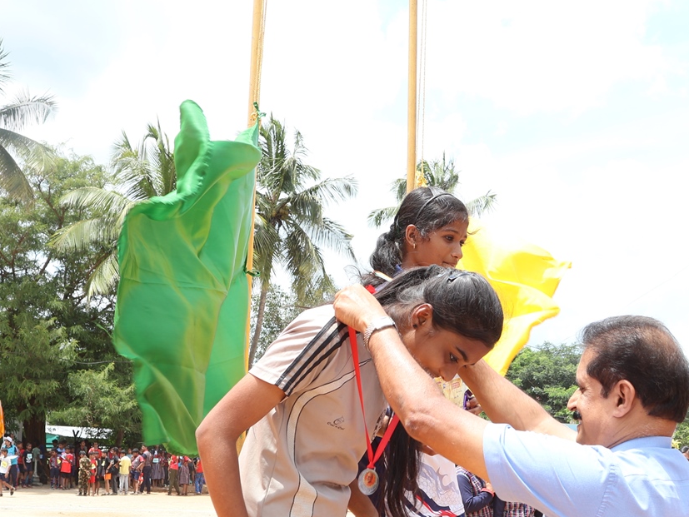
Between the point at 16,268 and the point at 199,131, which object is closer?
the point at 199,131

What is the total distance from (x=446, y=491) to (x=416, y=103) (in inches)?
107

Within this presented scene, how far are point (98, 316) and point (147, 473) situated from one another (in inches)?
266

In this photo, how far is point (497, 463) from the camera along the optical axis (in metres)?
1.77

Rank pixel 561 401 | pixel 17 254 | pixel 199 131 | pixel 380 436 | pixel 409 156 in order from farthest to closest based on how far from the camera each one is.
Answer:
pixel 561 401 → pixel 17 254 → pixel 409 156 → pixel 199 131 → pixel 380 436

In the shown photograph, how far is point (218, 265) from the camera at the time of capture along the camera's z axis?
16.1 feet

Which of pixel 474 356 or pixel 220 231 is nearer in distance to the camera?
pixel 474 356

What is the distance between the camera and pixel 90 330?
36102 mm

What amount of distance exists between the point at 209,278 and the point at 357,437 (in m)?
2.50

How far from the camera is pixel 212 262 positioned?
16.0ft

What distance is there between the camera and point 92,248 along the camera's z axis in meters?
34.5

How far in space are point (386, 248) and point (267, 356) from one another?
132 centimetres

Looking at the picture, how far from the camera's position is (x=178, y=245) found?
15.5ft

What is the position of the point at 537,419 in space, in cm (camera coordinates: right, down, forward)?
(49, 40, 230)

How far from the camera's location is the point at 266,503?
7.74ft

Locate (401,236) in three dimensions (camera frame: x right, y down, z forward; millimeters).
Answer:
(224, -83, 3615)

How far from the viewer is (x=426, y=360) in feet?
7.52

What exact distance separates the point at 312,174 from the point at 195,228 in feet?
94.6

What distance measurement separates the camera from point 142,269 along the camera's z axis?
4.70 metres

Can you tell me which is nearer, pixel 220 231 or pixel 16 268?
pixel 220 231

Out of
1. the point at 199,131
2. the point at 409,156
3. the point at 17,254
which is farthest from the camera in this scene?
the point at 17,254

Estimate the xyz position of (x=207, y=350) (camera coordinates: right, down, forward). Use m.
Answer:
(-0.71, 0.48, 4.83)

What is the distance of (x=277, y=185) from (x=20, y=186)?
8914 millimetres
